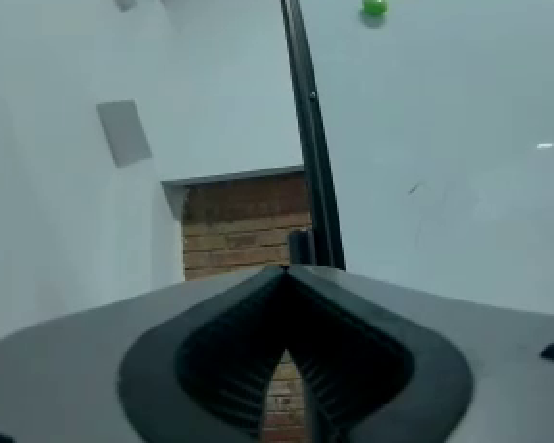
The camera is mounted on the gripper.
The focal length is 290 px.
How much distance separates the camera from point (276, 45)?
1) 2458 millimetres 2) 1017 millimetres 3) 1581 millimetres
2

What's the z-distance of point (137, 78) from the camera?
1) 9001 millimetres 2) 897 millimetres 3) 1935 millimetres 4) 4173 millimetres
2

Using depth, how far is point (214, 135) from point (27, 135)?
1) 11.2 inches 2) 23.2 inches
2

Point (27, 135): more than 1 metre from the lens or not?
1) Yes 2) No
2

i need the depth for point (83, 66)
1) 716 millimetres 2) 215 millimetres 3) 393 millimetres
1

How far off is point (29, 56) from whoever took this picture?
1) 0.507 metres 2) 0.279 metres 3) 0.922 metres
1

